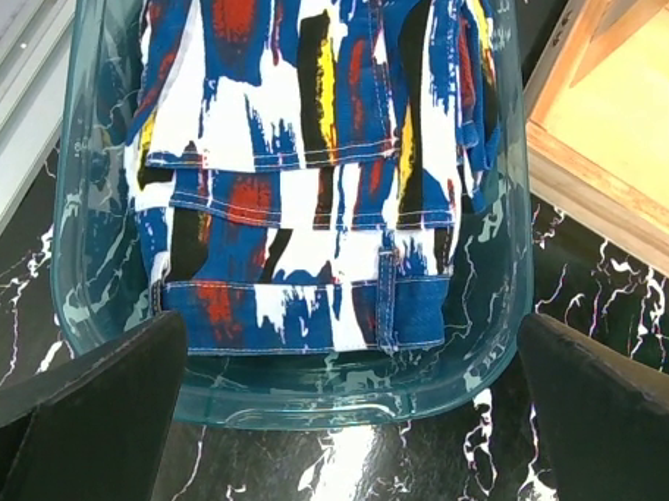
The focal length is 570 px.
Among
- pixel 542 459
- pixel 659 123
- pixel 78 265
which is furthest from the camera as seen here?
pixel 659 123

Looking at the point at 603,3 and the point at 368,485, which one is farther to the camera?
the point at 603,3

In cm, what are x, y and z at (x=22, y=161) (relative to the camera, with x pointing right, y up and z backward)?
(-19.9, 5.7, -37.4)

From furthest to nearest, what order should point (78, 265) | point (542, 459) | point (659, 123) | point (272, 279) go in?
1. point (659, 123)
2. point (542, 459)
3. point (272, 279)
4. point (78, 265)

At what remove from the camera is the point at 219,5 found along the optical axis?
0.348 m

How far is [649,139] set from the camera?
446mm

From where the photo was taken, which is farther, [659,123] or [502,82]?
[659,123]

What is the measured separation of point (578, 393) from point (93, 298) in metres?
0.305

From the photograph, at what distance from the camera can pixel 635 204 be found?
1.247 feet

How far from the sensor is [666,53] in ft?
1.536

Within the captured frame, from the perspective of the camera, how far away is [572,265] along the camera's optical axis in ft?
1.369

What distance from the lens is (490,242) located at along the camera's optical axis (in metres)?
0.411

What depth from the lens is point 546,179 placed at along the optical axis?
0.401 metres

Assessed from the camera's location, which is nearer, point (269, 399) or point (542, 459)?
point (269, 399)

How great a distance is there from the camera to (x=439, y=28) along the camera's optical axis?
0.321 metres

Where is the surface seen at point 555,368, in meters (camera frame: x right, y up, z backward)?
(0.048, -0.026, -0.122)

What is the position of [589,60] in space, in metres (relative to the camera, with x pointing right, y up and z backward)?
(0.188, 0.140, -0.410)

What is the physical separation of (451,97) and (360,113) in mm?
58

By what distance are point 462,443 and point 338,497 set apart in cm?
8.9

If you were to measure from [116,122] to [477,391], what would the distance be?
0.907ft

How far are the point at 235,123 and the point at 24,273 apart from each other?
15.7 centimetres

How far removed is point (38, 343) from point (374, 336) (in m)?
0.199

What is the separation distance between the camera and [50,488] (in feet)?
0.274
